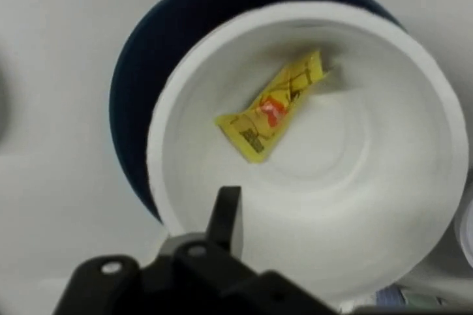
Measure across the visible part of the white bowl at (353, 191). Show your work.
True size ≈ 15.4 cm
Opposite edges: (169, 78), (457, 204)
Apparent size = √((457 - 169)² + (204 - 78)²) = 314 px
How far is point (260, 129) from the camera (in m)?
0.28
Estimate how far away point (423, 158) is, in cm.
25.3
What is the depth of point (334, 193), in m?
0.29
